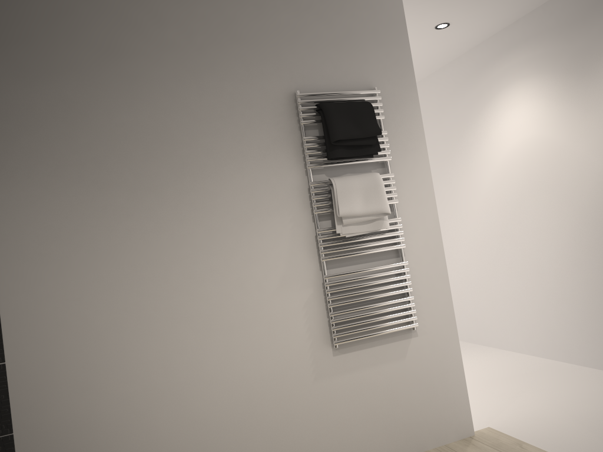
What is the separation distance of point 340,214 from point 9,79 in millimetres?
1572

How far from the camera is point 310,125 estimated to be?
8.70ft

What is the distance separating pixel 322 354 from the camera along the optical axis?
2.54 metres

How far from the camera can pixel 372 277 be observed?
2.63 m

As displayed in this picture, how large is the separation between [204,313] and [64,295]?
59cm

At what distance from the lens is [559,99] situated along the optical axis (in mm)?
3578

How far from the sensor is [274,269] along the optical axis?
2.50m

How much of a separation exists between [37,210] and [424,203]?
74.2 inches

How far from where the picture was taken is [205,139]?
2.46 m

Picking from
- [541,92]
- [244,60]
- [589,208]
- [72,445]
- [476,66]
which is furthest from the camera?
[476,66]

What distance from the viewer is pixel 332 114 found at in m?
2.56

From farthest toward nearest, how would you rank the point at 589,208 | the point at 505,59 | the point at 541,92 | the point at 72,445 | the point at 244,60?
the point at 505,59 > the point at 541,92 > the point at 589,208 > the point at 244,60 > the point at 72,445

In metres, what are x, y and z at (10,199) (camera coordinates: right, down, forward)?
(-1.21, -0.04, 2.16)

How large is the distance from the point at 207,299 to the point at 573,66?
2811mm

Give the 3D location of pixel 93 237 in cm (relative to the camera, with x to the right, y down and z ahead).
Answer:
(-90, 12, 226)

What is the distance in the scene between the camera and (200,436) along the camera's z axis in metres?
2.31

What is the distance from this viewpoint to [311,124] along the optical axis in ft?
8.71

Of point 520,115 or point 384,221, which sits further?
point 520,115

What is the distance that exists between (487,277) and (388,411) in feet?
7.37

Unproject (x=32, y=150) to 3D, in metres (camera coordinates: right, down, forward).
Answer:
(-1.14, -0.25, 2.21)

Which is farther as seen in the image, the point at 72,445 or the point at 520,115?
the point at 520,115

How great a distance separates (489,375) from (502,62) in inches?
93.0

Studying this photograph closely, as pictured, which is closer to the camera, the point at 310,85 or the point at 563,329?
the point at 310,85
